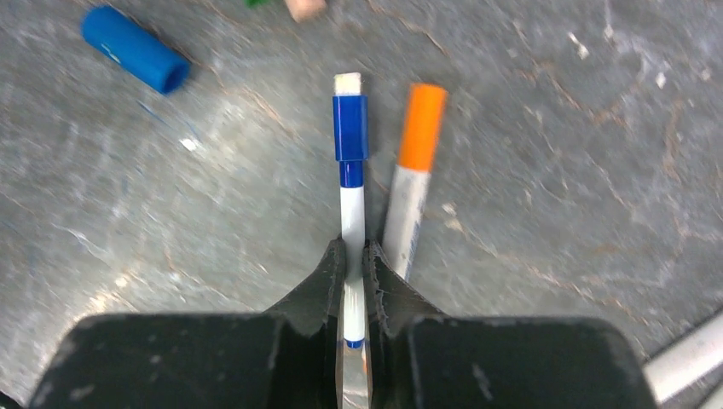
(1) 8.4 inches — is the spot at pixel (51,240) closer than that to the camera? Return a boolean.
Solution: True
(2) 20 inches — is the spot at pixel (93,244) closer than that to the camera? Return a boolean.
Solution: True
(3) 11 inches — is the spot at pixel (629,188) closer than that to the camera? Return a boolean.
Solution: True
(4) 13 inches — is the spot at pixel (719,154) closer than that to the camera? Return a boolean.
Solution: True
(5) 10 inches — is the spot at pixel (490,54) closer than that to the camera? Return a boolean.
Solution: True
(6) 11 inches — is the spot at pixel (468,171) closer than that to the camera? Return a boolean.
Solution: True
